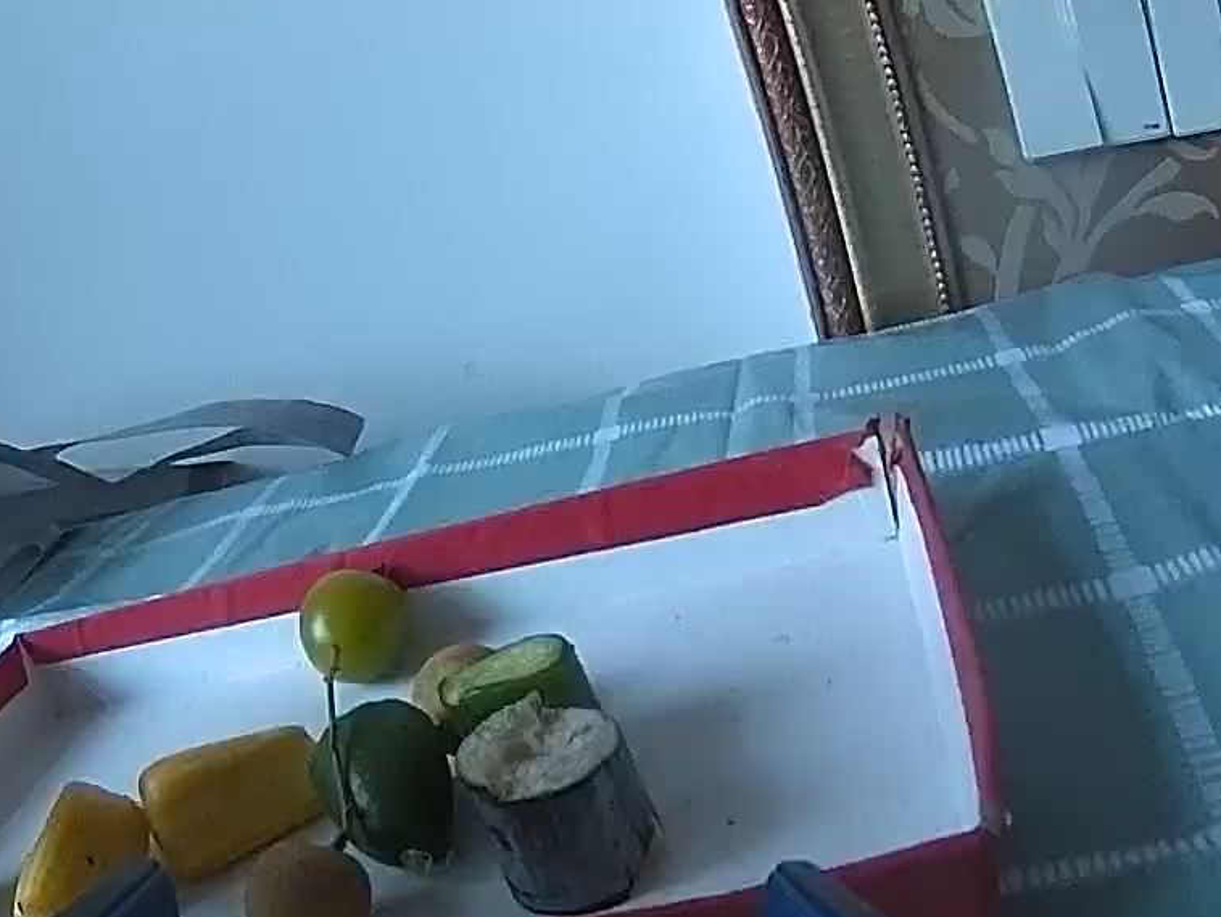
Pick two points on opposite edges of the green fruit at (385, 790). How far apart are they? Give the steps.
Real size ≈ 3.9 cm
Edges: (366, 705), (403, 868)
Size in the image = √((403 − 366)² + (868 − 705)²) = 167 px
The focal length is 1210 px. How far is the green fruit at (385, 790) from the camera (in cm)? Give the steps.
Distance from the camera = focal length × real size / size in the image = 1210 × 3.9 / 167 = 28.3 cm
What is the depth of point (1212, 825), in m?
0.20
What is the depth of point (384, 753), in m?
0.27
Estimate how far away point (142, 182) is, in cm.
75.3
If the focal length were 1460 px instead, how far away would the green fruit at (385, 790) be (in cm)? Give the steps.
Distance from the camera = focal length × real size / size in the image = 1460 × 3.9 / 167 = 34.1 cm
